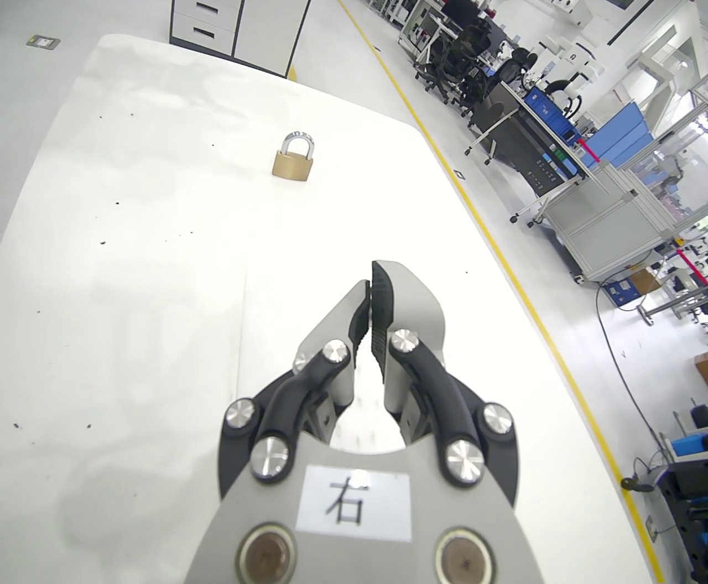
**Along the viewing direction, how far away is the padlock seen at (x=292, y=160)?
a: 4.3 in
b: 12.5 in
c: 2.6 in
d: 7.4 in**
b

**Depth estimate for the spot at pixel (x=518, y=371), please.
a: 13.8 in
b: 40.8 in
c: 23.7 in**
a

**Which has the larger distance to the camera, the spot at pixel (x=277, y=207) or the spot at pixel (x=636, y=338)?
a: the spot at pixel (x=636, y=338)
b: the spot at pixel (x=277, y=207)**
a

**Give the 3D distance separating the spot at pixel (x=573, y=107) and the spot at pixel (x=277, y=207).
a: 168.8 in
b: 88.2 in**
a

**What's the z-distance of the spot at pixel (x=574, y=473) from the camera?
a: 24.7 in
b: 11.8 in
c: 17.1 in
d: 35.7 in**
b

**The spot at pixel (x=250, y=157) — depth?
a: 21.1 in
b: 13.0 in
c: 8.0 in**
b

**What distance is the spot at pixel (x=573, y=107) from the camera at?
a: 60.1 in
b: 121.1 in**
b

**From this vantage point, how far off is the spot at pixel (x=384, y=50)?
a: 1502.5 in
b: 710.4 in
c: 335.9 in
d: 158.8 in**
d

